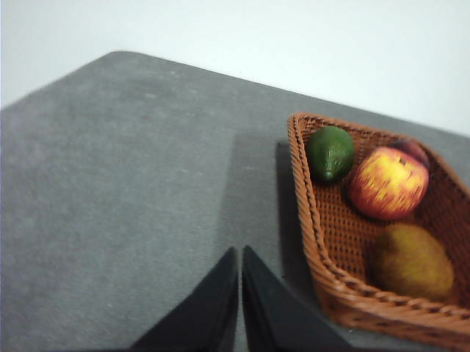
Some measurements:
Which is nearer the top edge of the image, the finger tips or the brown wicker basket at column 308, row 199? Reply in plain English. The brown wicker basket at column 308, row 199 is nearer the top of the image than the finger tips.
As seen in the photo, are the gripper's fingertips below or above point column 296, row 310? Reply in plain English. The gripper's fingertips appear above point column 296, row 310 in the photo.
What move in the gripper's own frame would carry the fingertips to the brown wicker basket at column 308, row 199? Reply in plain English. Move the gripper 5.5 centimetres right, 4.3 centimetres down and 14.7 centimetres forward.
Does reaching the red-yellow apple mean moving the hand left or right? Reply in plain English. Should be right.
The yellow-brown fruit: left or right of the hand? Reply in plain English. Right, no doubt.
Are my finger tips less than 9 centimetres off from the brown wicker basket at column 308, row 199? Nope.
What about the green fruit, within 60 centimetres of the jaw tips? Yep.
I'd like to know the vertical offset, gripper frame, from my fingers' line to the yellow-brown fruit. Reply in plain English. Just 7.5 centimetres down.
